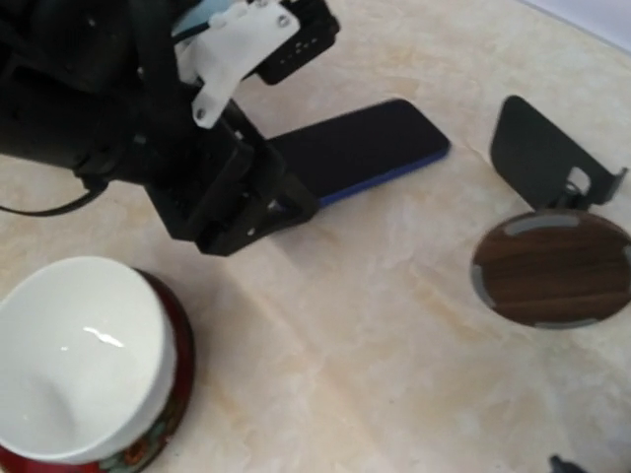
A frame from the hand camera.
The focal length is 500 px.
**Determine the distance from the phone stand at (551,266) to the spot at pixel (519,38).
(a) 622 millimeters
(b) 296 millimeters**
b

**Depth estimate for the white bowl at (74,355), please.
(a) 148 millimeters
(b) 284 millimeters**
b

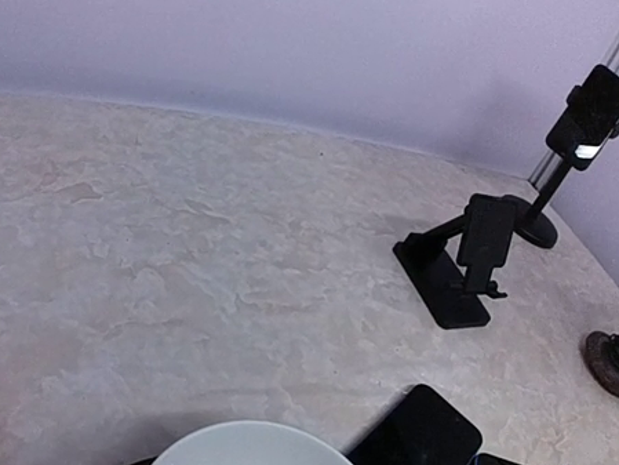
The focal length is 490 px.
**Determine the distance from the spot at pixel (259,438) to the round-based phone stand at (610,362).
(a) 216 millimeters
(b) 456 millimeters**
b

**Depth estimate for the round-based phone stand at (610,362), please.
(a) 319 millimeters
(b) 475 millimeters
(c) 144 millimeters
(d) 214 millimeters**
b

